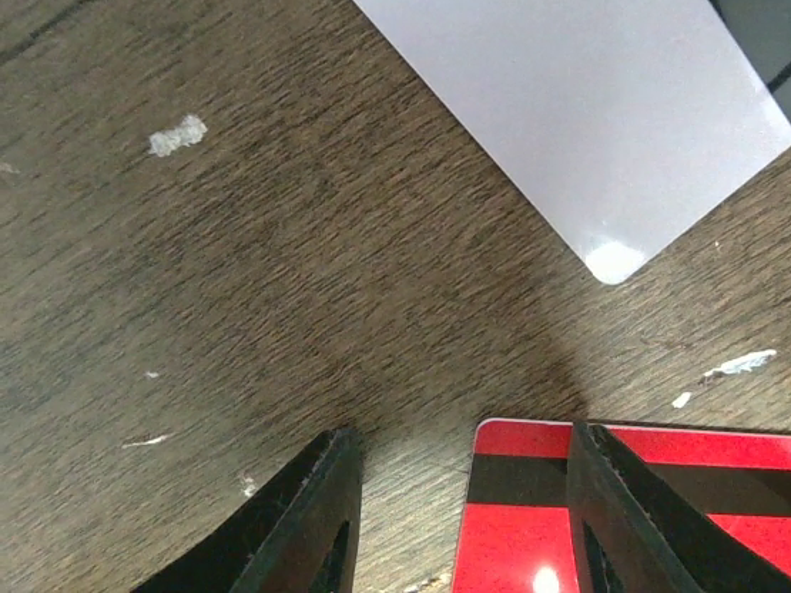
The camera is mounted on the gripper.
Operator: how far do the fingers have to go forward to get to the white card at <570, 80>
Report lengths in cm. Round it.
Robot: approx. 1 centimeter
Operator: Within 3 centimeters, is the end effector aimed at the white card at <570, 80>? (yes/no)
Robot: no
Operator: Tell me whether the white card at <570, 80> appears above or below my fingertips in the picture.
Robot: above
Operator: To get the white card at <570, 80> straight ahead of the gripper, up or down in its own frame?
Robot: up
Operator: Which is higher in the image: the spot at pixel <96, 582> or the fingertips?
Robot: the fingertips
